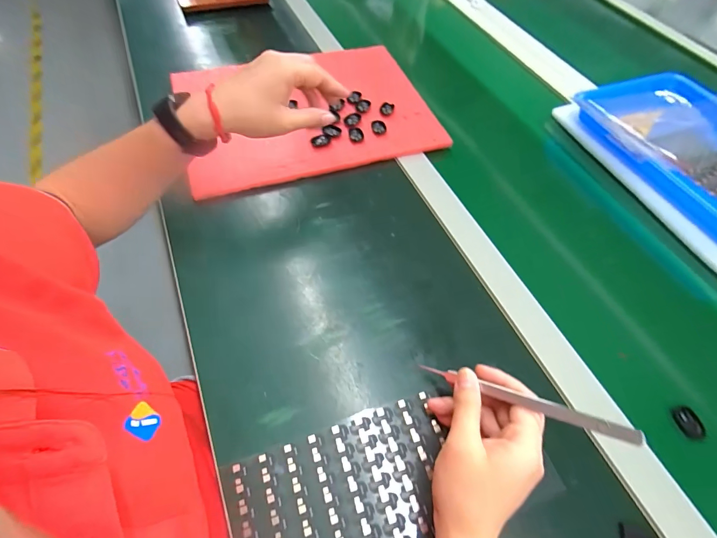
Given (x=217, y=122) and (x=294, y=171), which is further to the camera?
(x=294, y=171)

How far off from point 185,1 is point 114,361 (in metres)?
0.771

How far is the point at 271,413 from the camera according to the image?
12.08 inches

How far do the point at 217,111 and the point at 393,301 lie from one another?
24.4cm

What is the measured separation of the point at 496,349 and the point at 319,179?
288mm

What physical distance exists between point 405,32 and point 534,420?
3.535 ft

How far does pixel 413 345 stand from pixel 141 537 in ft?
0.794

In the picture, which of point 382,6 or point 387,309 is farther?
point 382,6

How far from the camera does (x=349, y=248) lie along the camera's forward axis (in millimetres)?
406

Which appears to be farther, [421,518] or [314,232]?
[314,232]

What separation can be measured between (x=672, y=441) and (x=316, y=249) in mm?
1014

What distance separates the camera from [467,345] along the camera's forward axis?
0.351 meters

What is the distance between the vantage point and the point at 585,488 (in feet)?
0.954

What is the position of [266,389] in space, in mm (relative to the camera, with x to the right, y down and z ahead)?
(-82, 107, 317)

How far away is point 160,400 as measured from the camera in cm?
26.7

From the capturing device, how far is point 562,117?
56.4 centimetres

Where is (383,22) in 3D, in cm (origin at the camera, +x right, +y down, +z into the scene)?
(7.9, -77.4, 111.6)

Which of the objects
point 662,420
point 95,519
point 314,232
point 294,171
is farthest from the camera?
point 662,420

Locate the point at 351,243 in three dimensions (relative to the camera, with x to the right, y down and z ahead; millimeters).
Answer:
(-8, -29, 410)

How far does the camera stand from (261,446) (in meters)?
0.293

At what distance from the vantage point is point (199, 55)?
30.20 inches

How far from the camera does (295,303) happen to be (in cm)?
36.3

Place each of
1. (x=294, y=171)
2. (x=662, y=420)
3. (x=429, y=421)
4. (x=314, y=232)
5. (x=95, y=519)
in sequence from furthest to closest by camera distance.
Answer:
(x=662, y=420) → (x=294, y=171) → (x=314, y=232) → (x=429, y=421) → (x=95, y=519)
